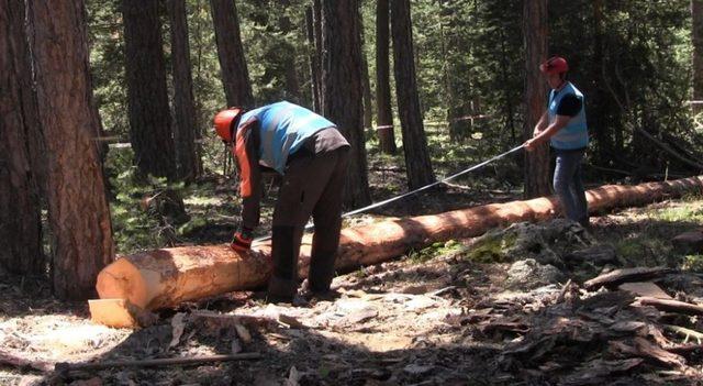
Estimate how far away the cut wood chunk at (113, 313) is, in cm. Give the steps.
Edge pixels: (89, 313), (135, 313)
Actual size ≈ 30.8 cm
Size in the image = 135 - 89 = 46 px
Focal length ≈ 740 px
Distance = focal length * actual size / size in the image = 740 * 30.8 / 46 = 495.5 cm
